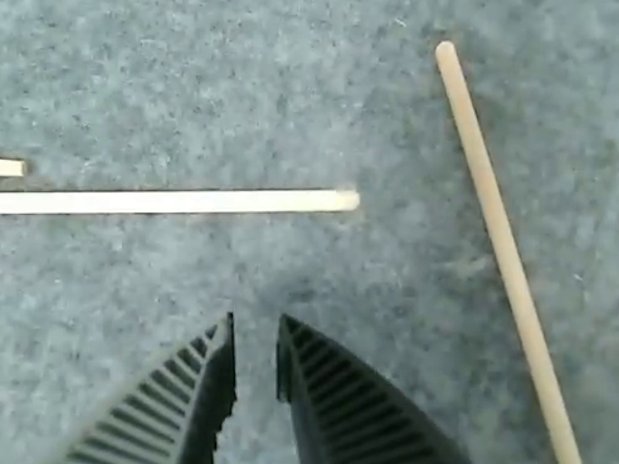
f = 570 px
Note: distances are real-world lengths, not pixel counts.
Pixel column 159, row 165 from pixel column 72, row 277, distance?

44 mm

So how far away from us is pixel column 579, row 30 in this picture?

188 mm

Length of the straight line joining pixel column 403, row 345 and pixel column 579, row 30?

116 mm

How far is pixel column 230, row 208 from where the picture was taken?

178 mm

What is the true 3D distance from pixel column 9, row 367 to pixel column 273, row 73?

124 mm

